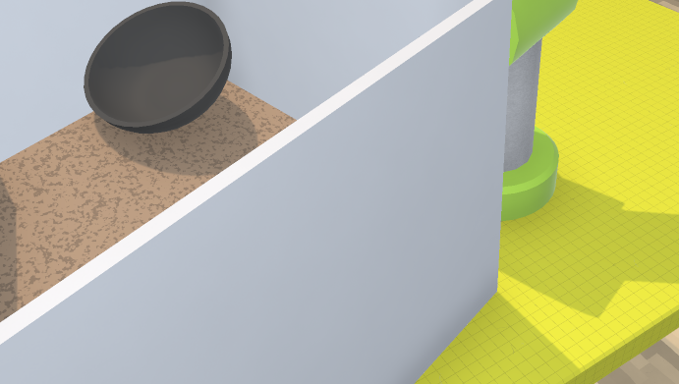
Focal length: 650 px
- In this picture, how far from the camera is the bowl at (159, 68)? Tell me briefly.
- 40.7 centimeters from the camera.
- In this picture, how far from the camera is the spot at pixel (472, 109)? Tell me briefly.
- 32.0 centimeters from the camera.
- In this picture, how far from the camera is the spot at pixel (314, 90)? Tell me briefly.
- 45.2 centimeters from the camera.
- In this picture, how far from the camera is the spot at pixel (285, 95)? Tell me briefly.
- 48.2 centimeters from the camera.
